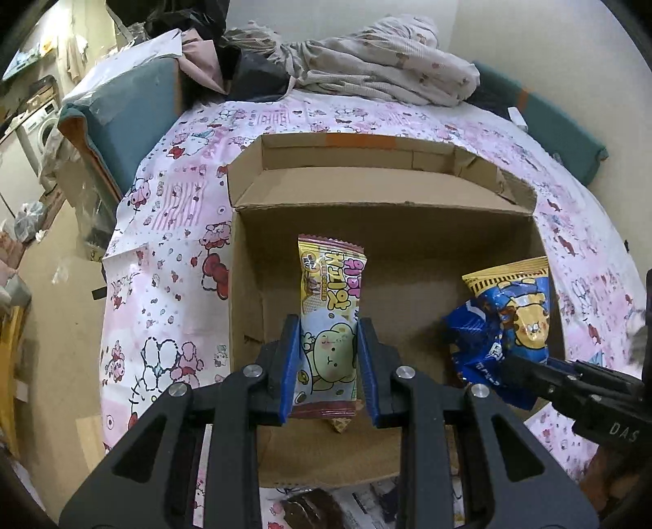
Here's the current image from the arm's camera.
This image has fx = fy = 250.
Input: From this vantage point, how far off is the spot at pixel (241, 180)?
Output: 18.9 centimeters.
Input: So how far away from us is the spot at pixel (339, 353) in this picture?
Output: 11.4 centimeters.
Input: Less than 10 centimeters from the camera: is that where the spot at pixel (369, 233) is?
Output: No.
Input: What depth does the camera see the spot at pixel (355, 310) at?
Output: 11.8 centimeters.
Input: how far is the spot at pixel (355, 310) from the spot at pixel (496, 86) in real life
Output: 140.5 centimeters.
Input: The spot at pixel (496, 86) is it farther from camera than the spot at pixel (330, 366)?
Output: Yes.
